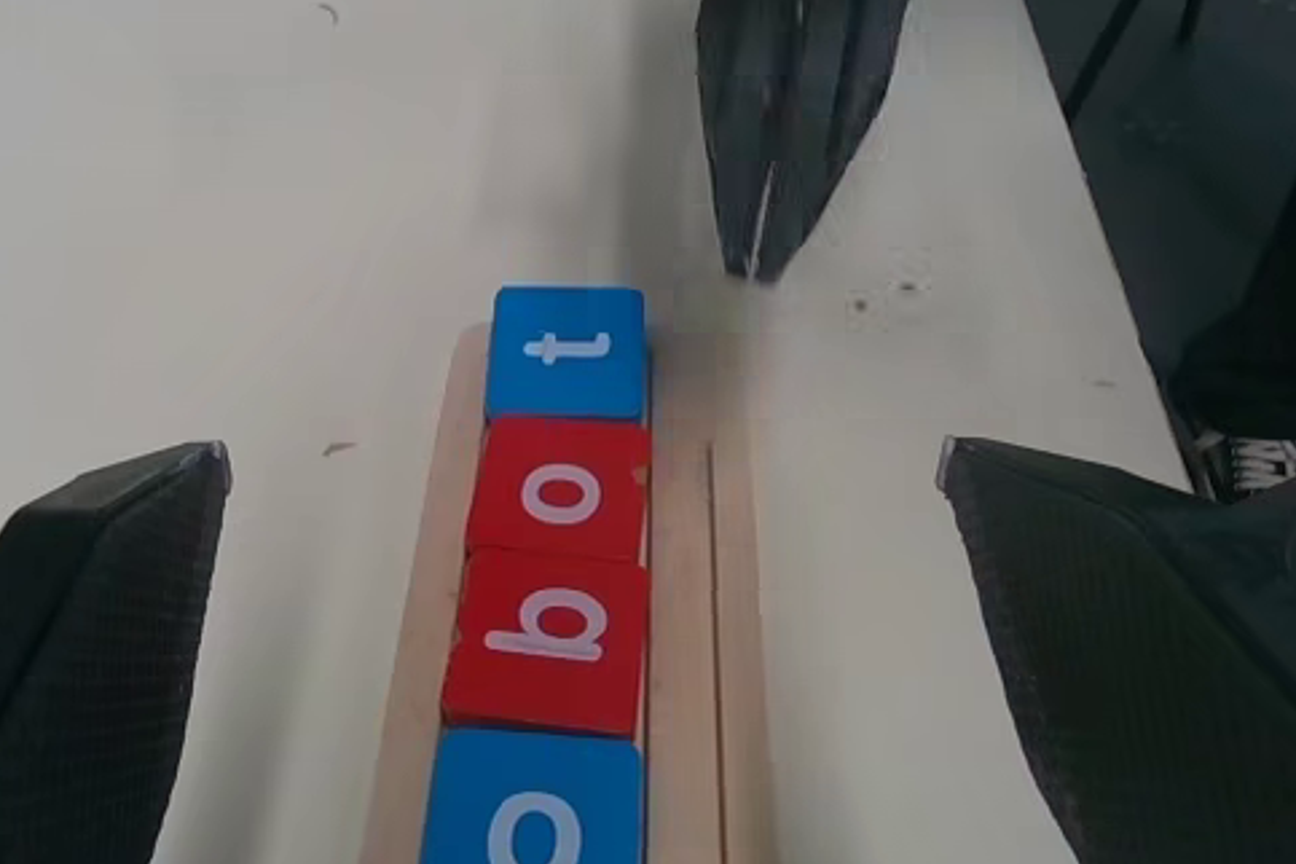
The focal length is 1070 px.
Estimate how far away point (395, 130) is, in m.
0.293
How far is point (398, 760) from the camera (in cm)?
16.6
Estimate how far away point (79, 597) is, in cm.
7.2
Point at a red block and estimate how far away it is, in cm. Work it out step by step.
Location: (546, 656)
Opposite edges: (458, 635), (646, 650)
Apparent size = sqrt((646 - 458)**2 + (650 - 635)**2) = 189 px
Physical size ~ 3.0 cm
Depth = focal length * physical size / apparent size = 1070 * 3.0 / 189 = 17.0 cm
